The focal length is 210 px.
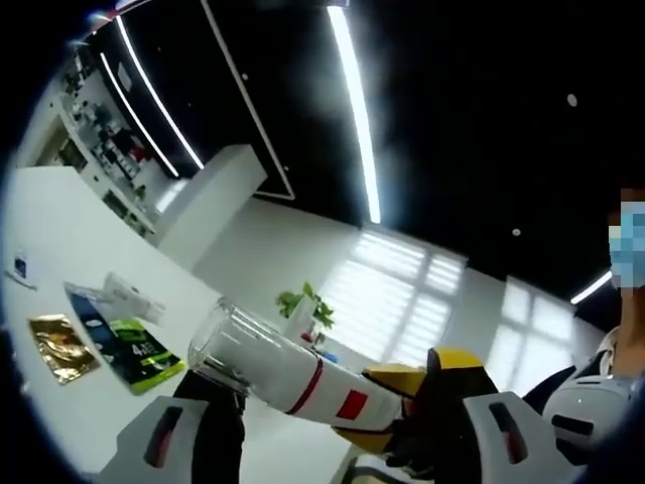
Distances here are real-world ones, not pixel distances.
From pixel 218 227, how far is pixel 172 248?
2.484ft

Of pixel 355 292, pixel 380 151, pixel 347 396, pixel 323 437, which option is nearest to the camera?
pixel 347 396

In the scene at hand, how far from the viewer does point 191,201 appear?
2.261m

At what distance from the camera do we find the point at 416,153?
199.0 centimetres

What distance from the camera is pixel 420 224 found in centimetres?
284.0

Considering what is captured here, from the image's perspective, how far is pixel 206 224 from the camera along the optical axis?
8.329ft

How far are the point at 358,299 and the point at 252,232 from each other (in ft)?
7.155

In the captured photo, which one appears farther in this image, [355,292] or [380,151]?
[355,292]

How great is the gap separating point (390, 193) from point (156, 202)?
5.066 metres

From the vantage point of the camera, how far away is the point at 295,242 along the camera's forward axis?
327.5 cm

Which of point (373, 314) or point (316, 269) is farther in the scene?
point (316, 269)

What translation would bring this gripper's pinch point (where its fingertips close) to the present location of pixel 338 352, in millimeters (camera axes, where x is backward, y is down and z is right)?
(-2251, 1117, 69)

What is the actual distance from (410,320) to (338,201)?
2.028 meters

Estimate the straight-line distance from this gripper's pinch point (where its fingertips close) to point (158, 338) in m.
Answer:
0.266

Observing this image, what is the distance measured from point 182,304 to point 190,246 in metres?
2.491

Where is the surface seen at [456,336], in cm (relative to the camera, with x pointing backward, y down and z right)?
(-214.1, 98.5, 149.5)

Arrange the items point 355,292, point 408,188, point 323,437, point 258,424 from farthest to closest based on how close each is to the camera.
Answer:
point 355,292
point 408,188
point 323,437
point 258,424

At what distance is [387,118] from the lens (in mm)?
1790

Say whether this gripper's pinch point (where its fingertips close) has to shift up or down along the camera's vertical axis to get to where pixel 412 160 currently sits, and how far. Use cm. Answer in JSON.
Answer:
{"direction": "up", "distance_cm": 109.4}

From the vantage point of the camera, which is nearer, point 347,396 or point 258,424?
point 347,396

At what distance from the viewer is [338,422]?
3.01 inches

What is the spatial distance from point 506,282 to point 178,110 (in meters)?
6.341

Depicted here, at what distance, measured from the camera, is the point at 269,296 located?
2.878 m

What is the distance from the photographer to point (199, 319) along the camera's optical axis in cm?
44.9

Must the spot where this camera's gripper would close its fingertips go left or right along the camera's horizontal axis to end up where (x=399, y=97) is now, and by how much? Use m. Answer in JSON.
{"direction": "right", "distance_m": 0.627}

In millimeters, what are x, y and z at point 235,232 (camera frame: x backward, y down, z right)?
(-3649, -415, -1798)

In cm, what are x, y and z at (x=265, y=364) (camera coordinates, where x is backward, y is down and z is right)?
(-6.1, 3.6, -2.2)
